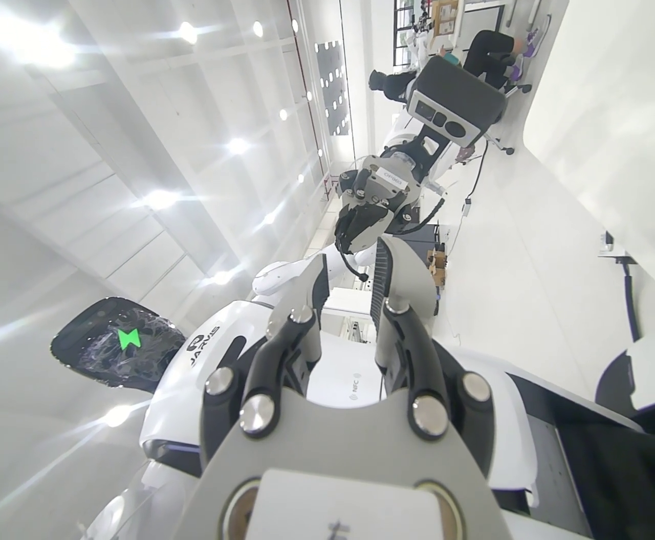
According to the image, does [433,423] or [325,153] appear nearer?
[433,423]

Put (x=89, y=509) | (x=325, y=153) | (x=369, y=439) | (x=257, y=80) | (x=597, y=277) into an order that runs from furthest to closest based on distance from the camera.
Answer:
1. (x=325, y=153)
2. (x=257, y=80)
3. (x=89, y=509)
4. (x=597, y=277)
5. (x=369, y=439)

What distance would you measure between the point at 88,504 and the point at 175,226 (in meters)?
3.540

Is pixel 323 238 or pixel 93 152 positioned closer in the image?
pixel 93 152

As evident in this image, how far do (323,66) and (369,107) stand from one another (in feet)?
5.350

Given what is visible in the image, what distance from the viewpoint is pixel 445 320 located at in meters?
3.689

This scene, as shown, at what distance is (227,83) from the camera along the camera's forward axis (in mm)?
4204

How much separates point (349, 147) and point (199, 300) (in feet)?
20.134

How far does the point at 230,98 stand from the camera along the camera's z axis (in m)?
4.266

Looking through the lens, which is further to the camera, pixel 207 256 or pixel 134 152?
pixel 207 256

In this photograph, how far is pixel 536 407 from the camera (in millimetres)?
374

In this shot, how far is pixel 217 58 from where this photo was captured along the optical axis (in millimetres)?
3908

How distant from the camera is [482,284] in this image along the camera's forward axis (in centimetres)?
249.5

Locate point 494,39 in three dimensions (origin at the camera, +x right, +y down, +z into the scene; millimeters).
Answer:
(1365, -1986, 2119)

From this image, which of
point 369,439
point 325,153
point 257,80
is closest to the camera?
point 369,439

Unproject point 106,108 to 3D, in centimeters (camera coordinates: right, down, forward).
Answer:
(-292.9, -175.1, 276.5)

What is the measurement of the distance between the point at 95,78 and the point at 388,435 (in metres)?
4.246

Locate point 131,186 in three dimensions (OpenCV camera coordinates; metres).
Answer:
(-2.891, -0.888, 3.056)

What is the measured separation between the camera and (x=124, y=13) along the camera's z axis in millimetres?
2697

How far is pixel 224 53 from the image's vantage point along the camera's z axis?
13.219ft

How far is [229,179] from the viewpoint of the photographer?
4419 mm

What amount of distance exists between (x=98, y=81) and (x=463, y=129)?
13.622 feet

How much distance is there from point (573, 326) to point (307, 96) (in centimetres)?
761.3
